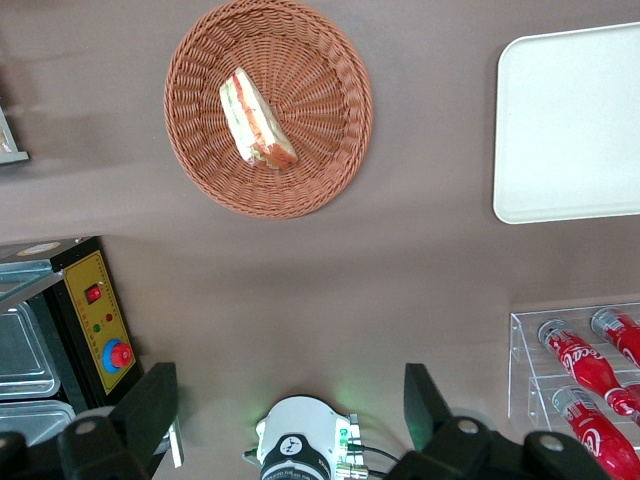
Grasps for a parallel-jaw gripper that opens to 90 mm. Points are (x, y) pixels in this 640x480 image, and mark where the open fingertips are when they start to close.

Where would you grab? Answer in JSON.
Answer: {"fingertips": [[225, 146], [278, 112]]}

